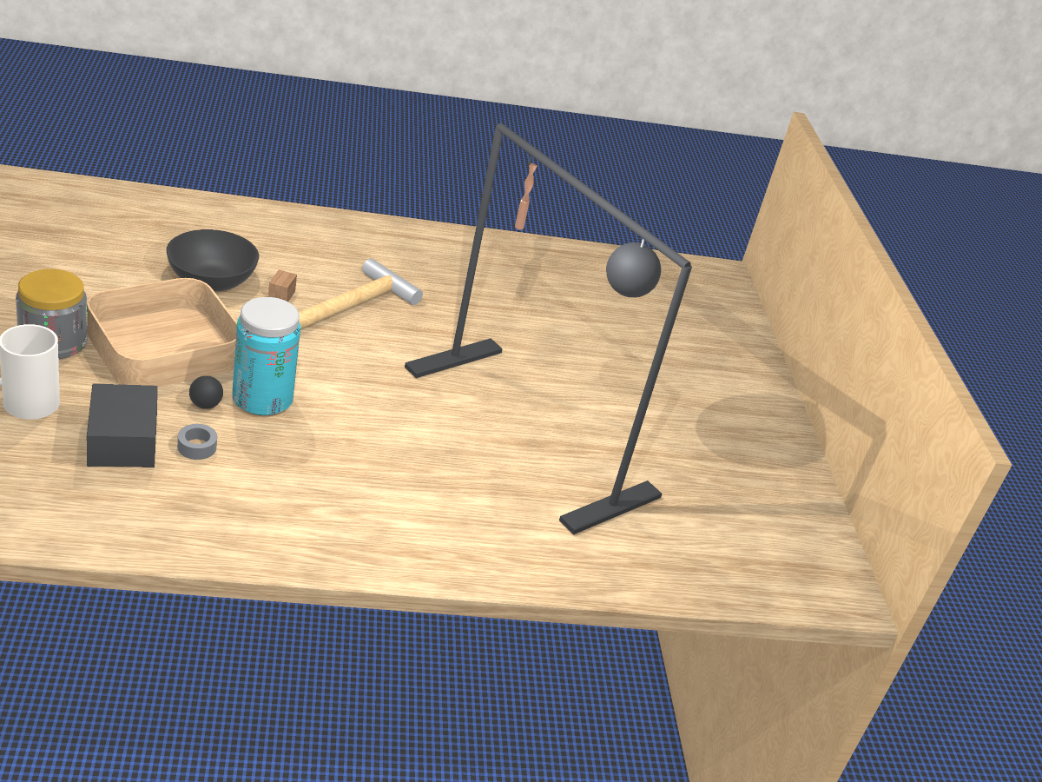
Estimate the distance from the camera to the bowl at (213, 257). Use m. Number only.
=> 1.97
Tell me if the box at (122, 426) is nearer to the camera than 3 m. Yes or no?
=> Yes
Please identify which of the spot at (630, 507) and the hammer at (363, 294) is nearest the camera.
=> spot at (630, 507)
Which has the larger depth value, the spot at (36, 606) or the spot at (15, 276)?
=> spot at (36, 606)
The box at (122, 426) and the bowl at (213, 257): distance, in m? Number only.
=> 0.48
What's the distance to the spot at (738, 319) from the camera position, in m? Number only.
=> 2.15
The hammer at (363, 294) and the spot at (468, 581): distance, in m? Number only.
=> 0.60
